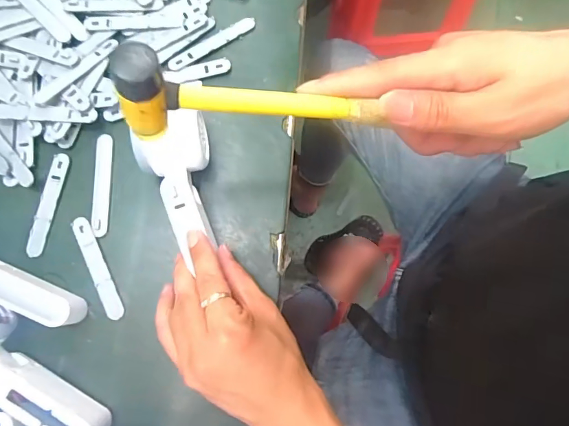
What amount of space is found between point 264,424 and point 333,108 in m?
0.218

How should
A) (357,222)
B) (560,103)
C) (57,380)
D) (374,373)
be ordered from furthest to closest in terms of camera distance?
(357,222) > (374,373) > (57,380) > (560,103)

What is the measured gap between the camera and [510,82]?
0.216m

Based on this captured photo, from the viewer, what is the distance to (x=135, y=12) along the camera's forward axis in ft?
1.318

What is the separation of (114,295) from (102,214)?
72 mm

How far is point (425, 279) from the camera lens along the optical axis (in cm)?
45.7

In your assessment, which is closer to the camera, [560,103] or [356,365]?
[560,103]

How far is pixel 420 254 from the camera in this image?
1.614 ft

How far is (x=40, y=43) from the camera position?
0.390 metres

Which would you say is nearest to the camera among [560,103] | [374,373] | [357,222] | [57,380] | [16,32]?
[560,103]

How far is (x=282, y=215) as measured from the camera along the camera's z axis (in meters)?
0.370

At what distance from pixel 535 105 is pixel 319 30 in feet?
3.164

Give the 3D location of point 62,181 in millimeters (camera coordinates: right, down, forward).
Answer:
(-202, -28, 372)

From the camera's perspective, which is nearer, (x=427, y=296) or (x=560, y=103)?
(x=560, y=103)

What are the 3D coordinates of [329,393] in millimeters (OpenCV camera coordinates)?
(53, 211, 478)

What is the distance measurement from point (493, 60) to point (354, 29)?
0.933m

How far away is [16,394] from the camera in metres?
0.301

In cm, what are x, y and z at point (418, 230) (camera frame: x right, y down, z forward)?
(17.2, 2.2, 52.3)

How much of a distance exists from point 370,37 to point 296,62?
0.727 m

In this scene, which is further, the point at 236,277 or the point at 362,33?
the point at 362,33

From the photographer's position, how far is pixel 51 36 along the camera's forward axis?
1.293ft

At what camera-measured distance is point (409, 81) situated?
22.7cm

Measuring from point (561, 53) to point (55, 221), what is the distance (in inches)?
15.63
